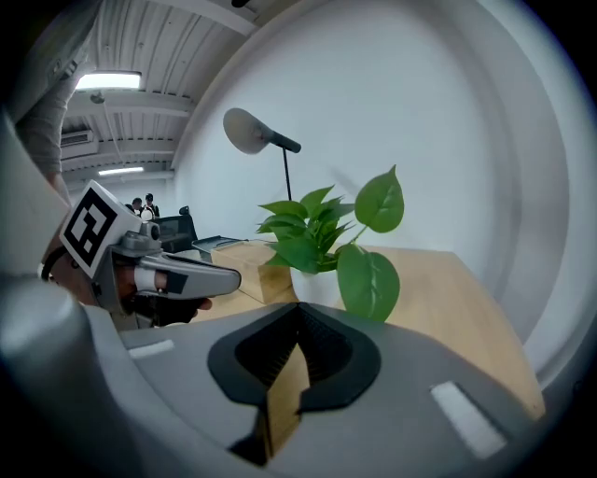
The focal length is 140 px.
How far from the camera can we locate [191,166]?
1.847 m

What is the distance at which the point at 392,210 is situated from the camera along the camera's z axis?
12.5cm

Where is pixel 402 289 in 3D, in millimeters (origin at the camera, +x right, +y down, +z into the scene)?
(213, 109, 243)

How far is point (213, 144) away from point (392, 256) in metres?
1.884

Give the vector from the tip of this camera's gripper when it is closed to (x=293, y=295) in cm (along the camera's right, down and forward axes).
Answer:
(-0.5, 6.6, 16.8)

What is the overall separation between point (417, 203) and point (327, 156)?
431 mm

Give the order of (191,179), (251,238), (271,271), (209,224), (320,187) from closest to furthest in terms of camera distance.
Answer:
1. (271,271)
2. (320,187)
3. (251,238)
4. (209,224)
5. (191,179)

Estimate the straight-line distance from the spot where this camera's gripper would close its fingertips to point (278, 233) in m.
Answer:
0.119

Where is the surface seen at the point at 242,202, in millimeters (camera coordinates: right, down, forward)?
(-448, -278, 1065)

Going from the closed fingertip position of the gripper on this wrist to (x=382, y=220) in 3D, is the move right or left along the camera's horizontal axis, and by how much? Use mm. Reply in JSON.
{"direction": "right", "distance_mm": 89}

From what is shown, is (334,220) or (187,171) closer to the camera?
(334,220)

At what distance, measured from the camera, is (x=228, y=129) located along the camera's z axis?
34.1 cm

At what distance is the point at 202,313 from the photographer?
22.0 centimetres

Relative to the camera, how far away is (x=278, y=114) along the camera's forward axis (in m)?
0.705

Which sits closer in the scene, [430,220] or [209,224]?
[430,220]

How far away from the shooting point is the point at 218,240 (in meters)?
0.549

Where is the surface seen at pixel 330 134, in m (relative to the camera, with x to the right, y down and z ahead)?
(0.147, -0.475, 0.565)

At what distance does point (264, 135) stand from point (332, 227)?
0.384 m

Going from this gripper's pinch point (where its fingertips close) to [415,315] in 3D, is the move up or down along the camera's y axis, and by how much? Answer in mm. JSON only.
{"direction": "down", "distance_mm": 73}

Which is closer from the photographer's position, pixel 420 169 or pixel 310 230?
pixel 310 230

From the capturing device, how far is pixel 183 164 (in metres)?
2.220

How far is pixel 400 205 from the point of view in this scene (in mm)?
124

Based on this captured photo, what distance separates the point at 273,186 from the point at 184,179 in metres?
2.684

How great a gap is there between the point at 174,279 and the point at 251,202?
992 mm

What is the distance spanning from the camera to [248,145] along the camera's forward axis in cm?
39.6

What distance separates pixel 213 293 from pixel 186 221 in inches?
57.33

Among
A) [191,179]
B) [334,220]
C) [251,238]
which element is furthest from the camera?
[191,179]
